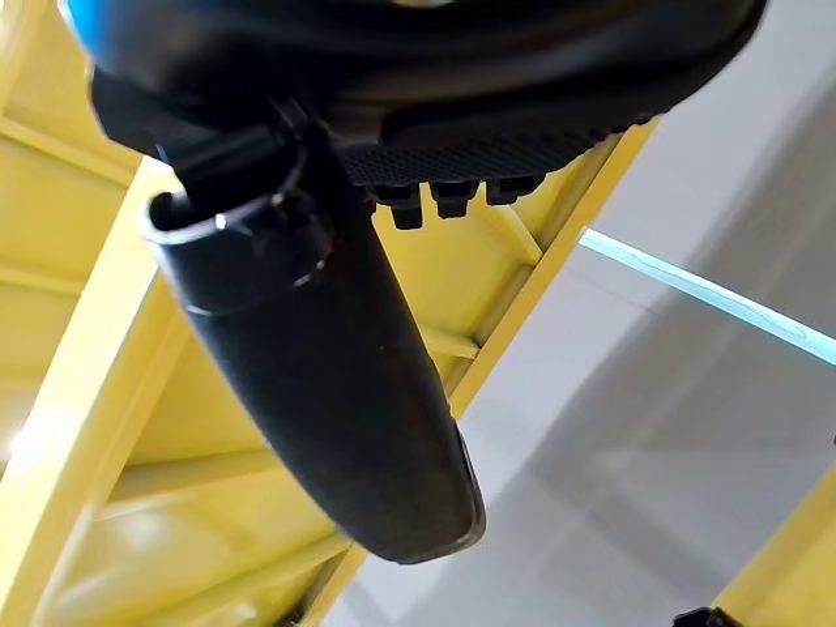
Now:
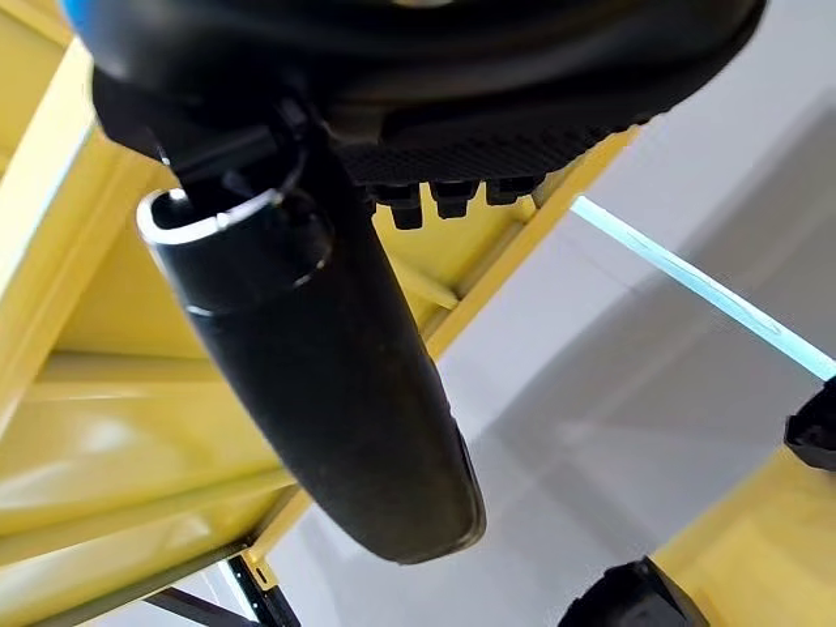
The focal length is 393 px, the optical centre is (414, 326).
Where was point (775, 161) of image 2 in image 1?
[767, 169]
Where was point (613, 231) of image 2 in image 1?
[618, 256]
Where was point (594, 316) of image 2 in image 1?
[615, 341]
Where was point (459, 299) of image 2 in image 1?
[479, 347]
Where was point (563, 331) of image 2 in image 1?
[585, 359]
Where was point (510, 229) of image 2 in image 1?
[521, 272]
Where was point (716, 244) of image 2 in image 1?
[725, 255]
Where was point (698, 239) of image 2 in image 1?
[705, 252]
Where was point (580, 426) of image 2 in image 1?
[619, 455]
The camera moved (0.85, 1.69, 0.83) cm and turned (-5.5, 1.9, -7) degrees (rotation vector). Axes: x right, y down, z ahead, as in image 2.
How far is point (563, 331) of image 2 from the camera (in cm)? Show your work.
Match in image 1: (585, 359)
Lens distortion: small
Corrected for the turn = (585, 359) rotated by (5.5, -1.9, 7) degrees = (566, 340)
Disparity in y = 340 - 331 = 9 px, too small to triangulate
Estimated depth ~ 70.0 cm
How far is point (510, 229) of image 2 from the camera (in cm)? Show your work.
Match in image 1: (521, 272)
Lens distortion: small
Corrected for the turn = (521, 272) rotated by (5.5, -1.9, 7) degrees = (517, 247)
Disparity in y = 247 - 229 = 18 px
Pixels from centre = 247 - 326 = -79 px
Depth = (focal length * move down - pixels from centre * move ahead) / disparity = (393 * 1.69 - (-79) * 0.83) / 18 = (664.17 - (-65.57)) / 18 = 729.74 / 18 = 40.5 cm
